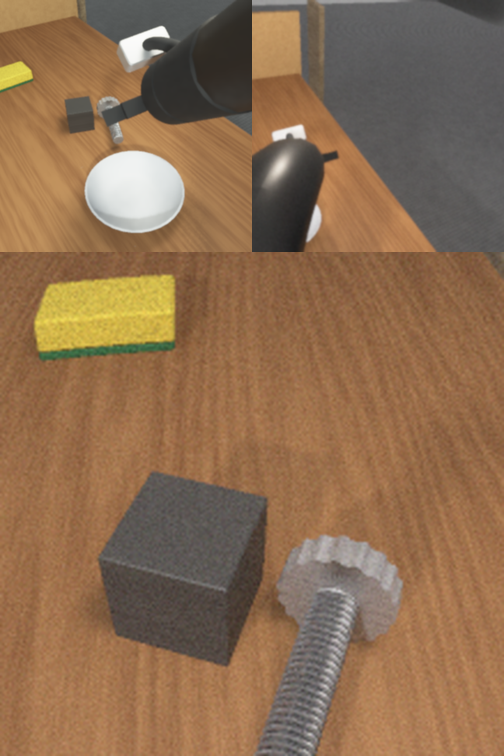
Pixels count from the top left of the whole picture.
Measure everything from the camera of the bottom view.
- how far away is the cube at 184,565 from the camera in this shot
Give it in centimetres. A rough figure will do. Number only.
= 23
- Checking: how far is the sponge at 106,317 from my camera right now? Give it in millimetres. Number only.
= 403
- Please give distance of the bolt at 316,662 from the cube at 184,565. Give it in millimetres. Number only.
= 56
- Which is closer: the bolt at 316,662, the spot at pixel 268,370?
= bolt at 316,662
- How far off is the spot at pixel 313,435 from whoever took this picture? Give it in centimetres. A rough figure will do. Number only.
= 37
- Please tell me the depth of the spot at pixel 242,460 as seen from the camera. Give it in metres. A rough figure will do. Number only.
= 0.35
